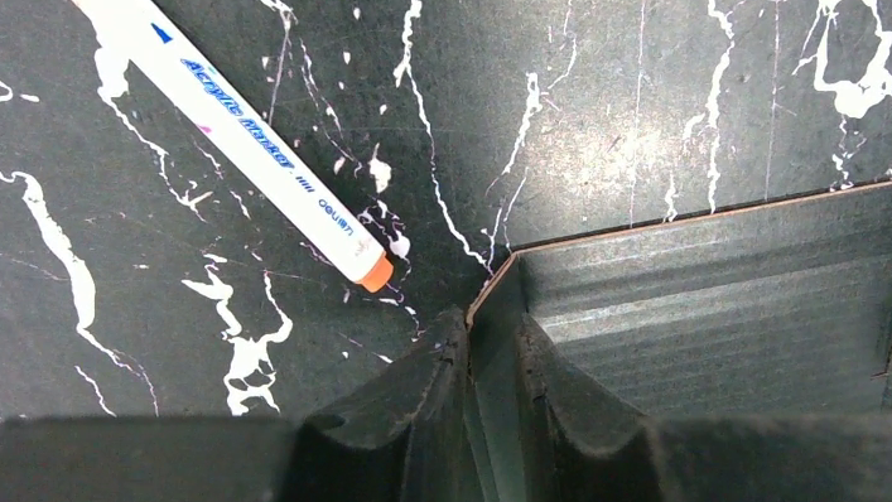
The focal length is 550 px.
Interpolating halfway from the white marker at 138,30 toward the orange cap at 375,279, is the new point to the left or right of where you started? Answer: right
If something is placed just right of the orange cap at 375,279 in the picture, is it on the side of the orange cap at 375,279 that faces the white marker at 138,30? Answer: no
